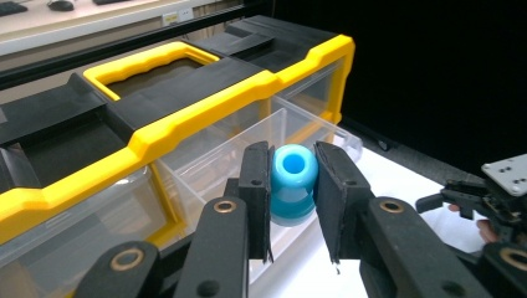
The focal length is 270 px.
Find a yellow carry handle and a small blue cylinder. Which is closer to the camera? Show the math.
Yellow carry handle: at (149, 61), depth ≈ 28.2 cm
Small blue cylinder: at (293, 183), depth ≈ 9.4 cm
Compare the depths: 9.4 < 28.2
Closer: small blue cylinder
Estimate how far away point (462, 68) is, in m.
0.808
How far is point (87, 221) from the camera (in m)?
0.180
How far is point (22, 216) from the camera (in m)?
0.140
